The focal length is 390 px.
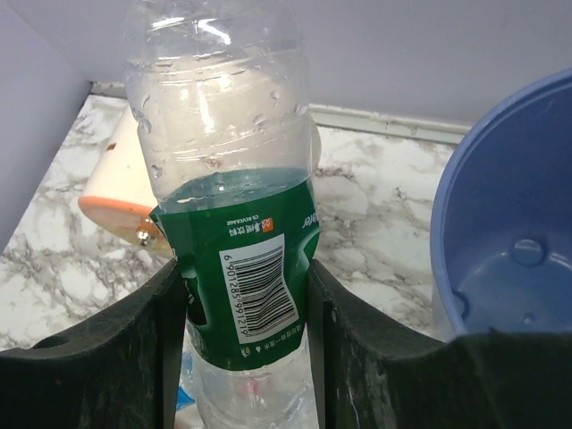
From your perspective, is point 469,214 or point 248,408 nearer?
point 248,408

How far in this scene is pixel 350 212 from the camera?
0.547 m

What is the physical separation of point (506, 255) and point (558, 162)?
6.96 inches

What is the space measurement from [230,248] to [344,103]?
1.754ft

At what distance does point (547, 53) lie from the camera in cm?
41.2

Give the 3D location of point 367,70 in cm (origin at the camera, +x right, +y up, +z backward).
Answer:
(10.7, 19.1, -51.9)

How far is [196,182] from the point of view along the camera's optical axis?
127mm

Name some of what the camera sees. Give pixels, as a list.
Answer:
- clear green-labelled bottle [235,259]

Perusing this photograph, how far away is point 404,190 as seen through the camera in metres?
0.539

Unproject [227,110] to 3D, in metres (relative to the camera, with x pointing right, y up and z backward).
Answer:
(-0.021, 0.036, -0.135)

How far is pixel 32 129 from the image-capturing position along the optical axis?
72.9cm

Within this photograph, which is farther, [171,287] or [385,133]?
[385,133]

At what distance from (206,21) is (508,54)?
1.341 ft

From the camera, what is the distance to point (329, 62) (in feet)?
1.740

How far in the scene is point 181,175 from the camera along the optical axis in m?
0.130

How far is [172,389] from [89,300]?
572 mm

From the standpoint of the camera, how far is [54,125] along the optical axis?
0.770 meters

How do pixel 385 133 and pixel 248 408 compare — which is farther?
pixel 385 133
